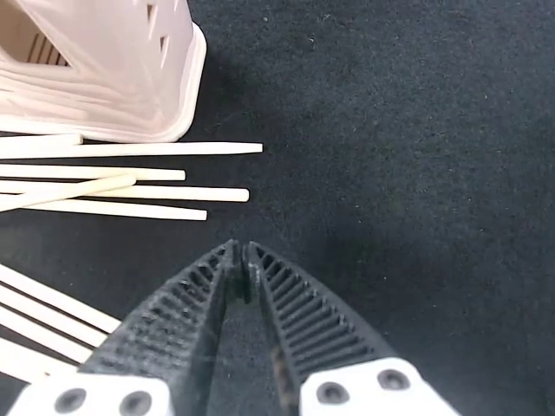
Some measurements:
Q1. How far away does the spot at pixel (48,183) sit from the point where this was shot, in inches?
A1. 7.4

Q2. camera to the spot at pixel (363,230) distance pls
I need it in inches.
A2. 6.9

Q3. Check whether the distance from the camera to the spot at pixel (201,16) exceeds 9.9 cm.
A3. yes

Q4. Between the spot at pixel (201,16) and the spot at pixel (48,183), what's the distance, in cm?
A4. 11.6

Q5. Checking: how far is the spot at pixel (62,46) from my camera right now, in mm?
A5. 124

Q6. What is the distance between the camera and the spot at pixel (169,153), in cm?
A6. 18.8

